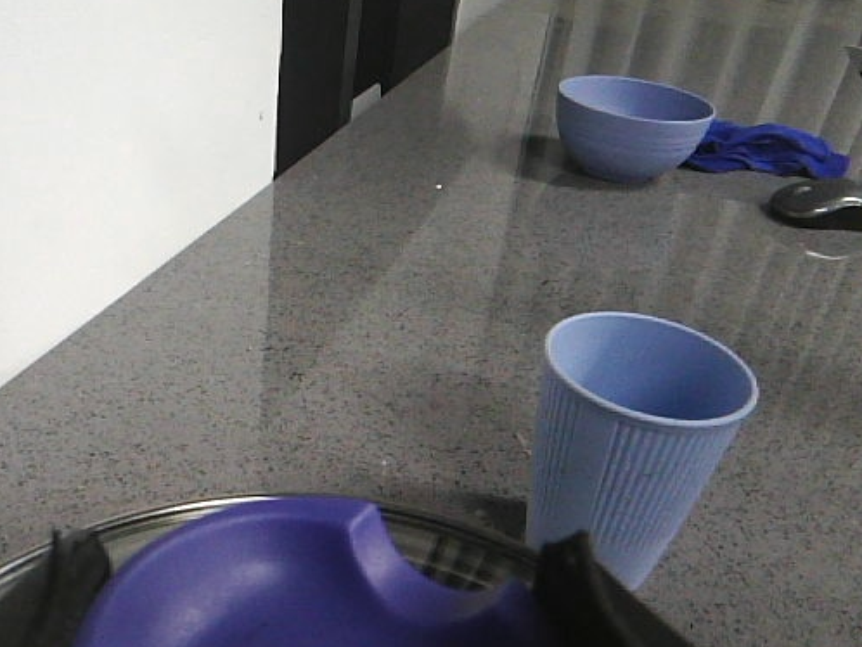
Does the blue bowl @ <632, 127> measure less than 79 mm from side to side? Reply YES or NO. NO
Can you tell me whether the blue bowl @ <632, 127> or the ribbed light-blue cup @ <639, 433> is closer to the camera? The ribbed light-blue cup, it seems.
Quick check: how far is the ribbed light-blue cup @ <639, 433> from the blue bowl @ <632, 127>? Close to 521 mm.
